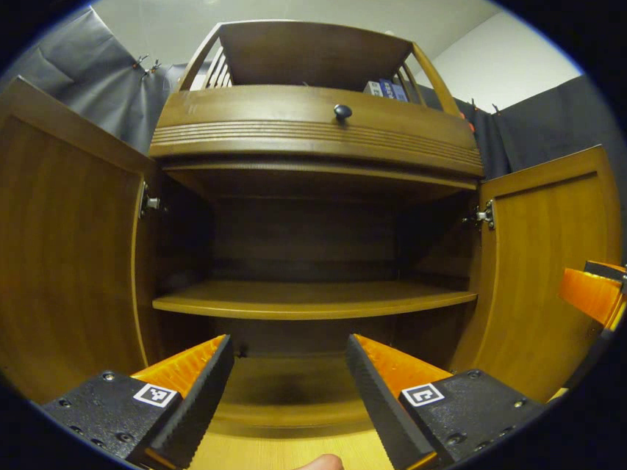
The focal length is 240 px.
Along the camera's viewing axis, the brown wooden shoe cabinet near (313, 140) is 28.2cm out.
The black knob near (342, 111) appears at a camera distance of 27.7cm.
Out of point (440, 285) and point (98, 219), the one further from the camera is point (440, 285).
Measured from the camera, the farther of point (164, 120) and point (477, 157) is point (477, 157).
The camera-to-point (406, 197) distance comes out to 47.8cm.
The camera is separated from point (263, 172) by 30.5cm.
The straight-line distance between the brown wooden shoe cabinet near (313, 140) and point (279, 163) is 5.6cm.
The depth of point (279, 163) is 28.5cm.
